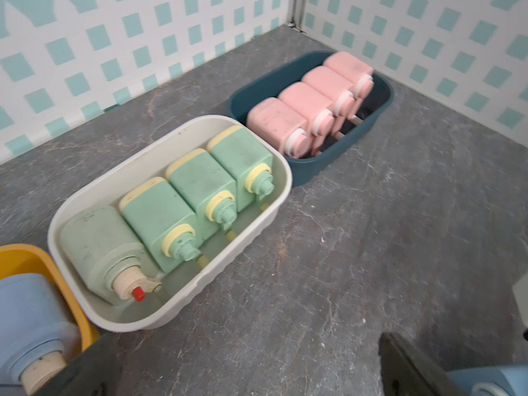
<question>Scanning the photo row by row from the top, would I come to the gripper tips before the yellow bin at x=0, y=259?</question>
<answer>no</answer>
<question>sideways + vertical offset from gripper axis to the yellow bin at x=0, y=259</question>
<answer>left by 9.1 in; down by 2.7 in</answer>
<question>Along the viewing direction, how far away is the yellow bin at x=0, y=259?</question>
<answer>9.8 in</answer>
